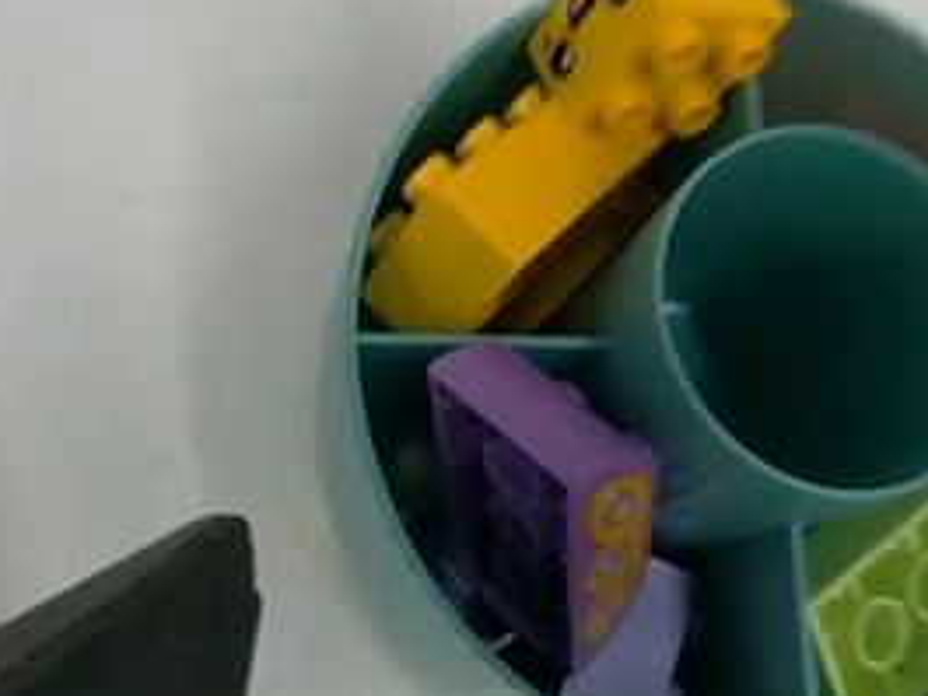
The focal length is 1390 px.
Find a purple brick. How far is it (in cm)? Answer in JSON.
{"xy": [548, 491], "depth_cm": 20.7}
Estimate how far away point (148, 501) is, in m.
0.289
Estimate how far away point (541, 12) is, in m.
0.243
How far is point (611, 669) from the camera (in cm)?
25.0
